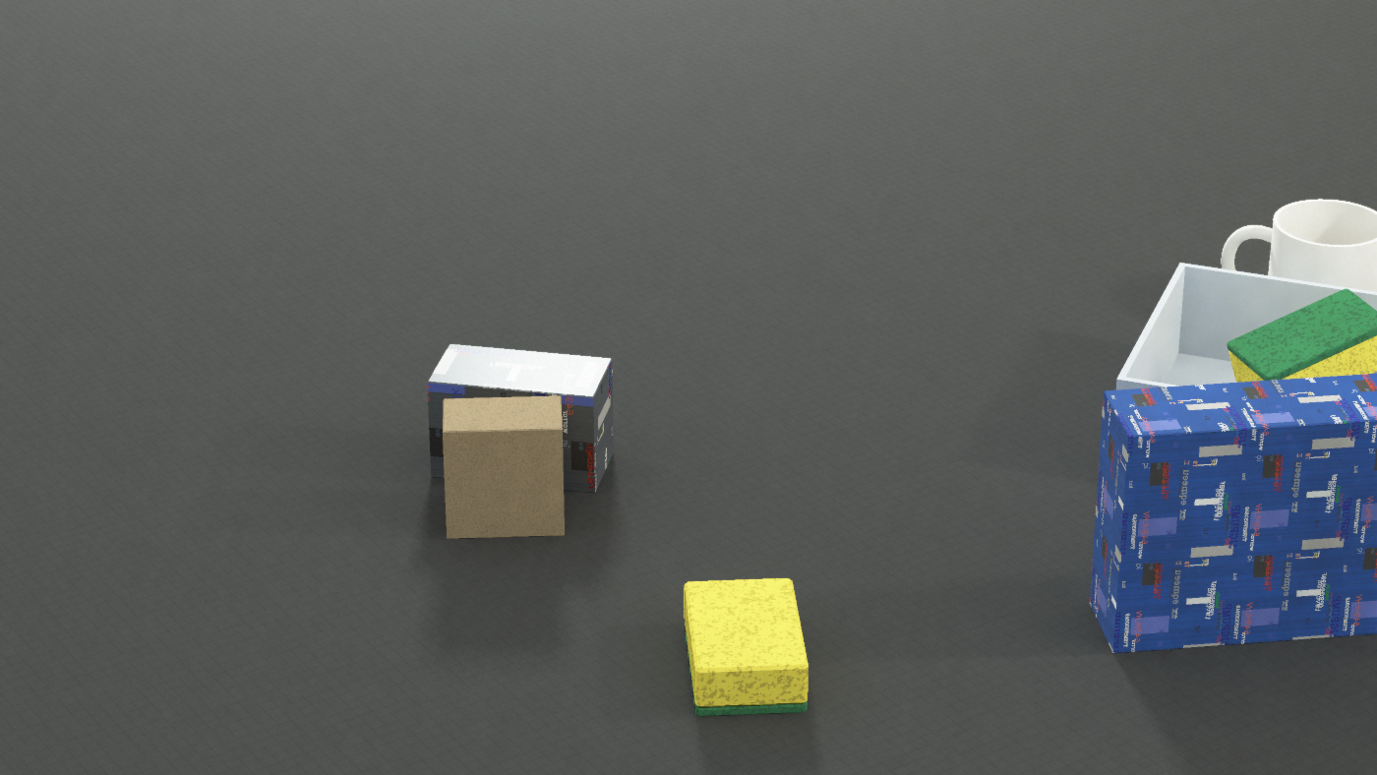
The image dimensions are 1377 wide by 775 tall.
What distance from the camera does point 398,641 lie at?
2.060 meters

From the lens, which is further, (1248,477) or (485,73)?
(485,73)

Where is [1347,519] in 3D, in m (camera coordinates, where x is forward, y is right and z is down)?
(2.023, 0.414, 0.083)

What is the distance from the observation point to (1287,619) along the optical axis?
205.1cm

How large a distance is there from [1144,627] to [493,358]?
1.652 ft

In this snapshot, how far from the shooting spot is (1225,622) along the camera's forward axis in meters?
2.046

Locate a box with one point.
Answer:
(504, 467)

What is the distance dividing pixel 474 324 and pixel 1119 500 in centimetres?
64.4

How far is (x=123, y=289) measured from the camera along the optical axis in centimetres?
252.0

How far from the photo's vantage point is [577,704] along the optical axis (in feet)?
6.544

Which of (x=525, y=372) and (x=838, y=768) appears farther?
(x=525, y=372)

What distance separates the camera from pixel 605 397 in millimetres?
2236

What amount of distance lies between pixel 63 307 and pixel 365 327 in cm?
23.9

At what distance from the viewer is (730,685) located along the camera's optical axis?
1973 mm

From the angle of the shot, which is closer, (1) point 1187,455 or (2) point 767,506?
(1) point 1187,455

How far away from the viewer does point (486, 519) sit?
7.118 ft

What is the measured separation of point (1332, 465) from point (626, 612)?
0.460 m

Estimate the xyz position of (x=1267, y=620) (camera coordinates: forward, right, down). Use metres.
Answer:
(2.050, 0.369, 0.148)
